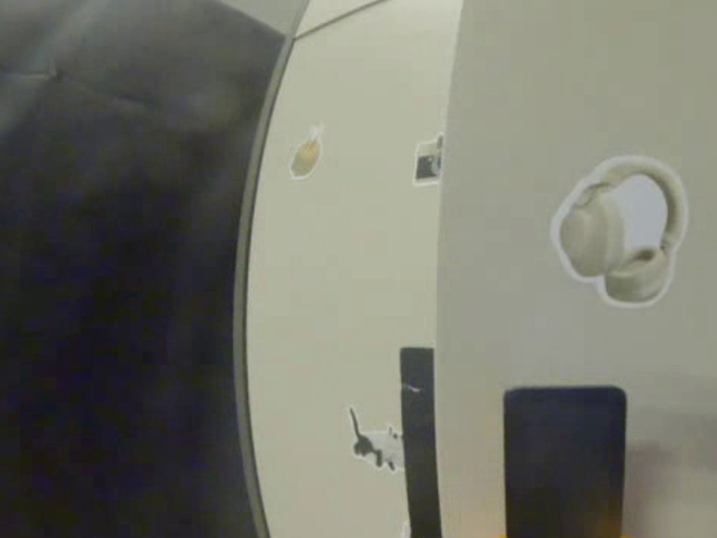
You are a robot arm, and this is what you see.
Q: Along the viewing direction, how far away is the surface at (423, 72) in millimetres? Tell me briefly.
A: Relative to the camera, the surface at (423, 72) sits at a depth of 258 millimeters.
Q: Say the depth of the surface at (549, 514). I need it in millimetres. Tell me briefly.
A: From where the picture was taken, the surface at (549, 514) is about 97 millimeters away.
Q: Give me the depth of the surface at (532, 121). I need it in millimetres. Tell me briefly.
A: Looking through the camera, the surface at (532, 121) is about 174 millimeters away.
